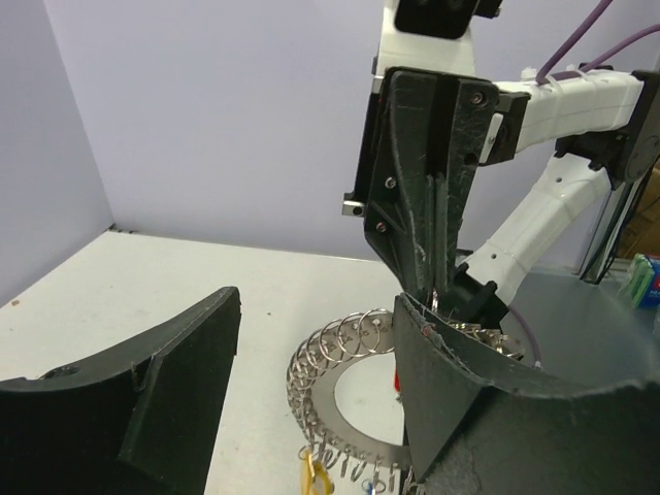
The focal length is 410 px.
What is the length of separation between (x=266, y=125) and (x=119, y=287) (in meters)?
0.408

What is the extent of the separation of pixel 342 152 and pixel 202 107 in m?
0.284

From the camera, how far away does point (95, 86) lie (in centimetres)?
79.4

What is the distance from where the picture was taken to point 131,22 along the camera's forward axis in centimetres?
71.6

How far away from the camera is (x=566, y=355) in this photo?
23.56 inches

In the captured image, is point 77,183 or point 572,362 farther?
point 77,183

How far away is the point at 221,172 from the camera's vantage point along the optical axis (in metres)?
0.842

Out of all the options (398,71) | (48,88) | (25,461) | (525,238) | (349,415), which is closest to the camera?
(25,461)

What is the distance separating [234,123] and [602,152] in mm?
604

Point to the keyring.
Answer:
(331, 407)

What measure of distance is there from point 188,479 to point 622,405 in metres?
0.097

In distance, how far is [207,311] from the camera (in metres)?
0.116

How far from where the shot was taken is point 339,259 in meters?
0.823

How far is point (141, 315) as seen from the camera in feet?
2.230

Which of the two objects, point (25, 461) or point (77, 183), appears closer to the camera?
point (25, 461)

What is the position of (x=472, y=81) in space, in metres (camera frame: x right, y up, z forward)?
(0.077, 0.090, 0.214)

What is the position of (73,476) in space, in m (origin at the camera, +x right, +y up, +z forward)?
(-0.038, -0.034, 0.060)

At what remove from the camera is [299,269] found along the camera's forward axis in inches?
31.12
